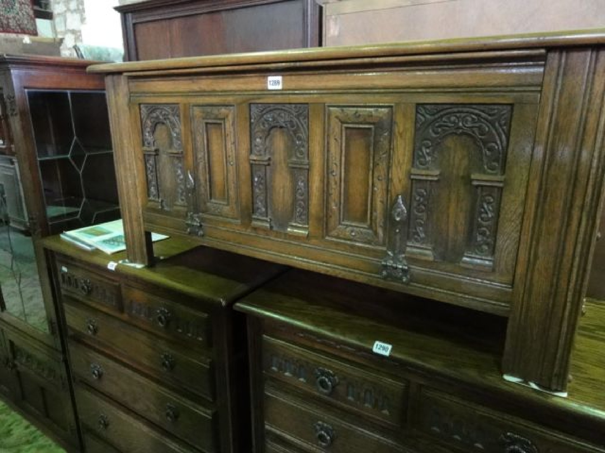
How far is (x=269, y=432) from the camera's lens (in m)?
1.13

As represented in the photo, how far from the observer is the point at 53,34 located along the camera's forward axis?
7.43ft

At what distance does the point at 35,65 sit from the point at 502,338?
5.48 ft

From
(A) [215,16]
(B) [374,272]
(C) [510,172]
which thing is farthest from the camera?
(A) [215,16]

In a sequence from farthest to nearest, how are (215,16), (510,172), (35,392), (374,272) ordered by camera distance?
1. (35,392)
2. (215,16)
3. (374,272)
4. (510,172)

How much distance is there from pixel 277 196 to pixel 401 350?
44 centimetres

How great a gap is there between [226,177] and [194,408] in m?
0.72

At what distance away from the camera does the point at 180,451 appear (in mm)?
1347

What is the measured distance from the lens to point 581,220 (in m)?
0.65

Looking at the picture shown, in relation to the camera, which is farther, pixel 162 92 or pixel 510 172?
pixel 162 92

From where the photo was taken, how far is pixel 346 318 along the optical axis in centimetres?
100

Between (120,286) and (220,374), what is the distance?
44 cm

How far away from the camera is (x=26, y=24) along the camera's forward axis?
2.08 metres

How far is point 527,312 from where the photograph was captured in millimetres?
733

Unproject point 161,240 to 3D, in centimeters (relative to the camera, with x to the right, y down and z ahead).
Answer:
(-52, 5, 154)

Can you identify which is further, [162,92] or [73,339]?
[73,339]

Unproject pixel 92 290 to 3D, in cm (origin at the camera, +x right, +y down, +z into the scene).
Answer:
(-71, 22, 140)

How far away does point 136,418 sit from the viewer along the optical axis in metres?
1.45

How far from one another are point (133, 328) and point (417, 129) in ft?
3.49

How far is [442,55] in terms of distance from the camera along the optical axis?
700 millimetres

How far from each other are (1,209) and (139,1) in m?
1.03

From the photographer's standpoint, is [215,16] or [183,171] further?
[215,16]

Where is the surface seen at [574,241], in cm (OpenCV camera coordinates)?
(44, 2, 67)
